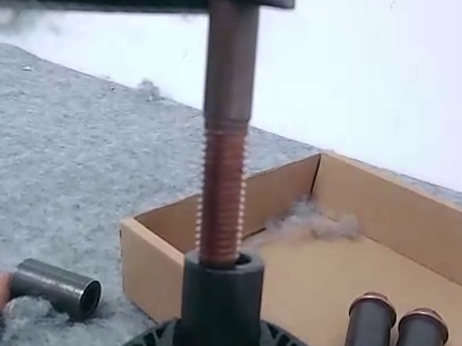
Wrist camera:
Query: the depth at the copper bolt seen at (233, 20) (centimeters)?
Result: 10.0 cm
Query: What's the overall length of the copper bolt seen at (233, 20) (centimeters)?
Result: 5.3 cm
